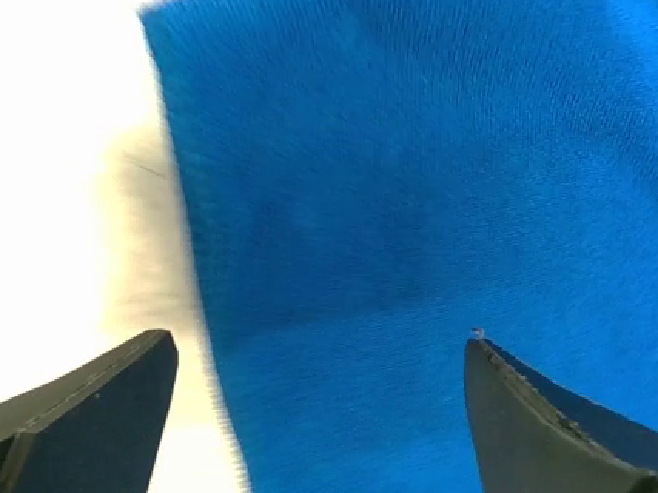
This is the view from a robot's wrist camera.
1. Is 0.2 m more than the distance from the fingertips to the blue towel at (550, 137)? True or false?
True.
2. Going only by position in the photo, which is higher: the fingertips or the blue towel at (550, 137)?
The blue towel at (550, 137).
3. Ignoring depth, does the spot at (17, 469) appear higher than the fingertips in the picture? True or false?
False.
